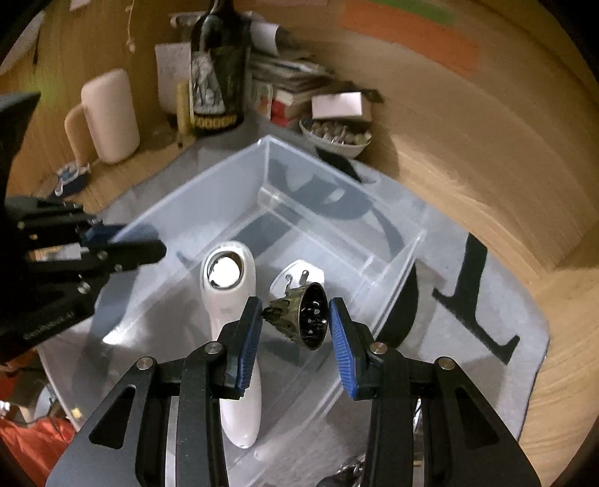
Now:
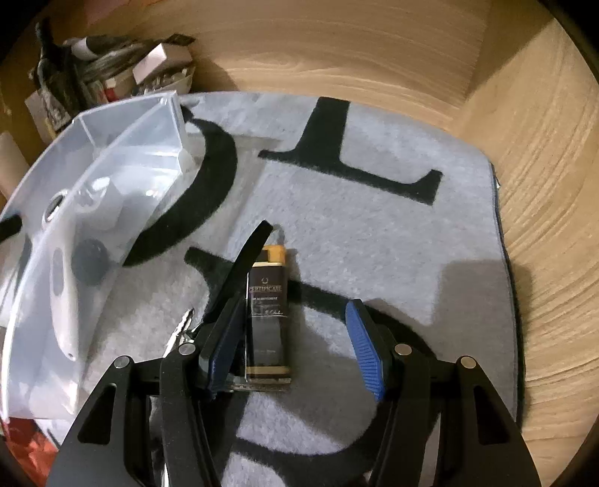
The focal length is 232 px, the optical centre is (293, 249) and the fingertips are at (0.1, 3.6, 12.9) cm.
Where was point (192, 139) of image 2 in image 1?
[379, 240]
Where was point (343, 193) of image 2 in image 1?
[470, 348]
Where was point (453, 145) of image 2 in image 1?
[534, 317]
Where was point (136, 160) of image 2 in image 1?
[313, 229]
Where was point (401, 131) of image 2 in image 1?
[510, 296]
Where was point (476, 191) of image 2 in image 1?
[531, 357]
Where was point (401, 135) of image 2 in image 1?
[509, 299]
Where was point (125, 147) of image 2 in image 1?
[303, 208]
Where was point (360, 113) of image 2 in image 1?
[492, 268]
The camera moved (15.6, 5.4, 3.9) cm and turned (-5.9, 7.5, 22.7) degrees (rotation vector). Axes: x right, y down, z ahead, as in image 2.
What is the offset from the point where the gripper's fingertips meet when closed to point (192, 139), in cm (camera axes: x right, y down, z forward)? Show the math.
In image 1: (379, 240)
Lens distortion: too large to triangulate
Depth ≈ 21.4 cm
Right of the camera ≈ -10.9 cm
Down from the camera ≈ -11.9 cm
Offset = (right, down, depth) - fingertips = (-10.9, -11.9, 21.4) - (0.1, 3.6, 12.9) = (-11.0, -15.5, 8.5) cm
If I closed now, would that point be between the fingertips? no
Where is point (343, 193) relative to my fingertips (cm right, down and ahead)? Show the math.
In image 1: (470, 348)
Lens distortion: too large to triangulate
Depth ≈ 17.6 cm
Right of the camera ≈ 4.0 cm
Down from the camera ≈ -4.4 cm
Offset = (right, down, depth) - fingertips = (4.0, -4.4, 17.6) - (0.1, 3.6, 12.9) = (3.9, -8.0, 4.7) cm
If I closed now, would that point be between the fingertips? no
